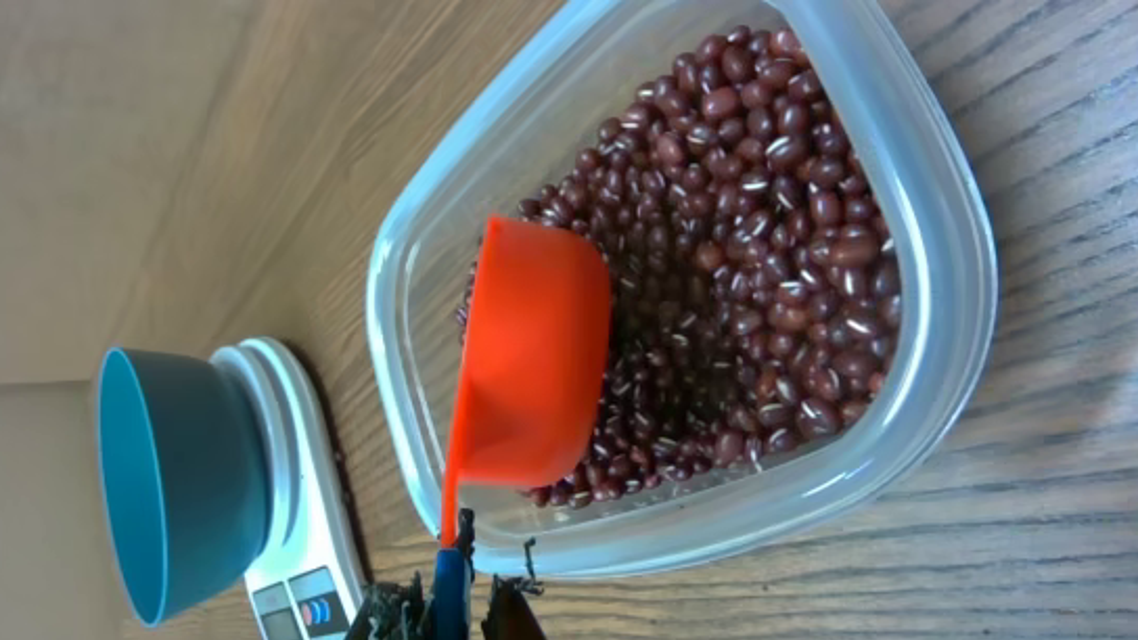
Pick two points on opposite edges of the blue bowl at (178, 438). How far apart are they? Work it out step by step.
True size ≈ 13.8 cm
Opposite edges: (162, 354), (206, 597)
Size in pixels = sqrt((206 - 162)^2 + (597 - 354)^2) = 247 px
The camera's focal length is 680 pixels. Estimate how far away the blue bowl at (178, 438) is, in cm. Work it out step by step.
Distance = focal length * true size / size in pixels = 680 * 13.8 / 247 = 38.0 cm
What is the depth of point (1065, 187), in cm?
14.0
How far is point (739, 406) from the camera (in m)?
0.154
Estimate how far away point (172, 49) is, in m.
0.484
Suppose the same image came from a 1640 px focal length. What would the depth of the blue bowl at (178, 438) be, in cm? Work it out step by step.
Distance = focal length * true size / size in pixels = 1640 * 13.8 / 247 = 91.6 cm
